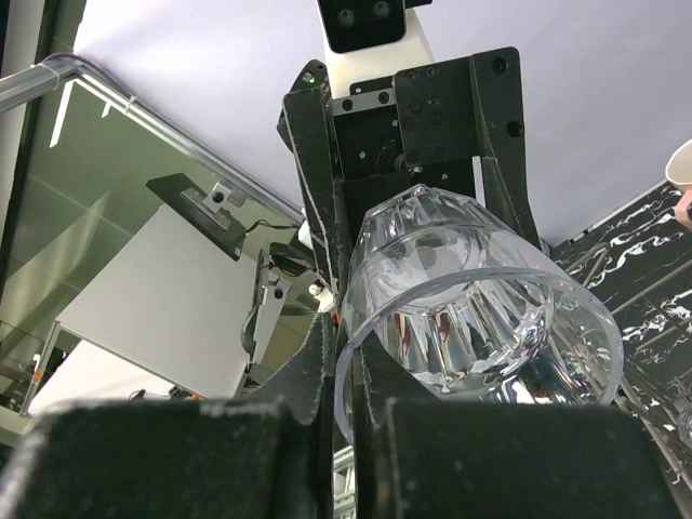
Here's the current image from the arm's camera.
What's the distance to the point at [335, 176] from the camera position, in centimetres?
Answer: The camera is 21.5 centimetres from the point at [335, 176].
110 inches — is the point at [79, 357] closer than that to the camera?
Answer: yes
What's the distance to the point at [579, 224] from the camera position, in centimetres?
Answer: It's roughly 81.7 centimetres from the lens.
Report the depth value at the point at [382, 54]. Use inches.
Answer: The camera is 9.2 inches from the point at [382, 54].
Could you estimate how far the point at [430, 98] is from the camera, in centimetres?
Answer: Its depth is about 21.9 centimetres.
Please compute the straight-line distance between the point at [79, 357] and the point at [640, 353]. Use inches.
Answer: The distance is about 89.9 inches.
